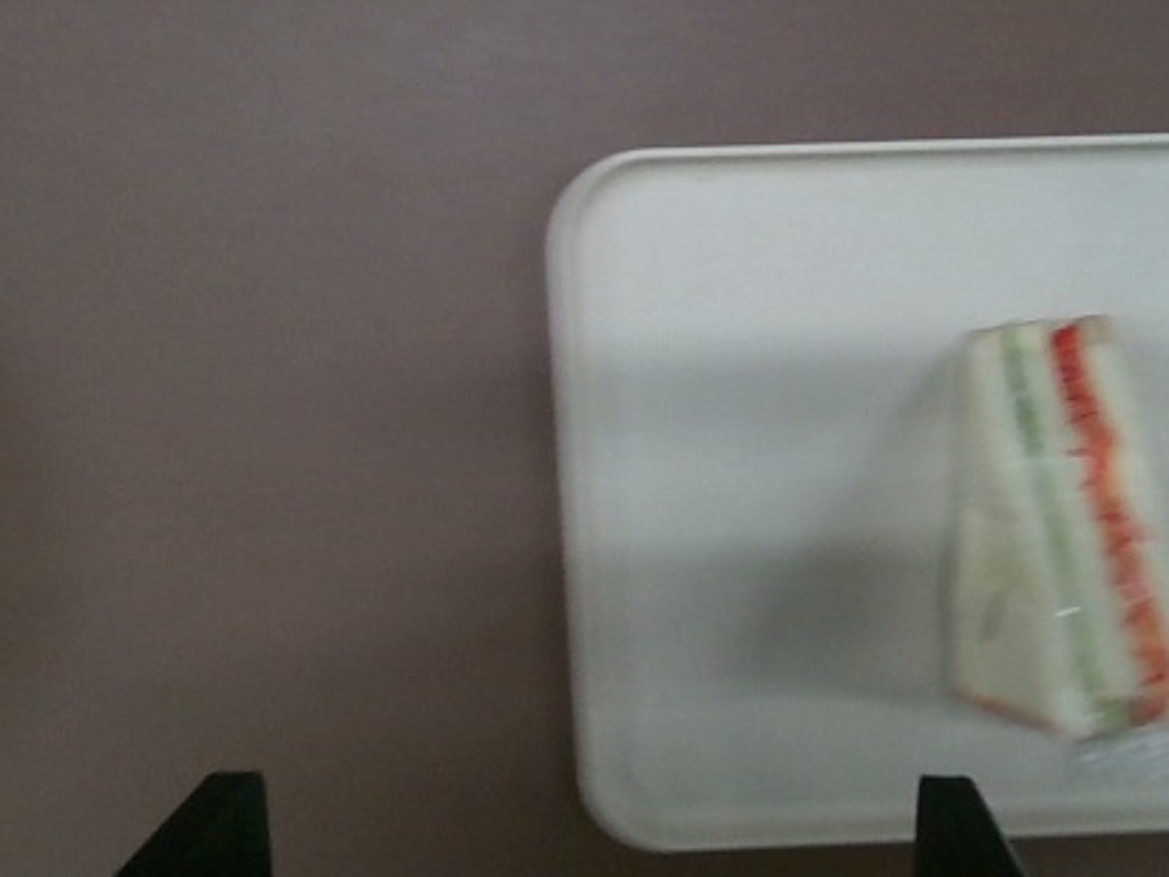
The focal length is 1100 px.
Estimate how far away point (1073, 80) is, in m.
0.370
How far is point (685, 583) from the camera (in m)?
0.409
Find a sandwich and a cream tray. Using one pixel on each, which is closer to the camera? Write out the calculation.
Sandwich: pixel (1073, 552), depth ≈ 33.3 cm
Cream tray: pixel (733, 455), depth ≈ 39.8 cm
Comparison: 33.3 < 39.8
Answer: sandwich
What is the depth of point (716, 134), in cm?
37.4
